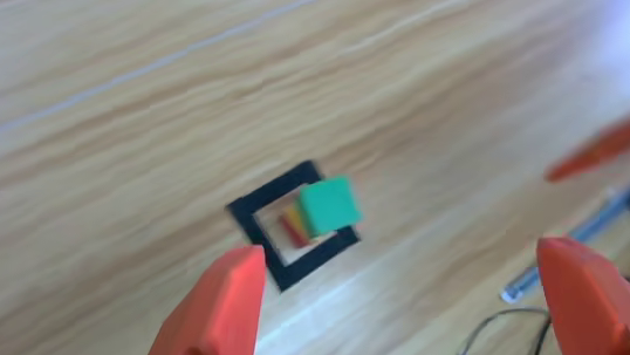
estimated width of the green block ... 4.7 centimetres
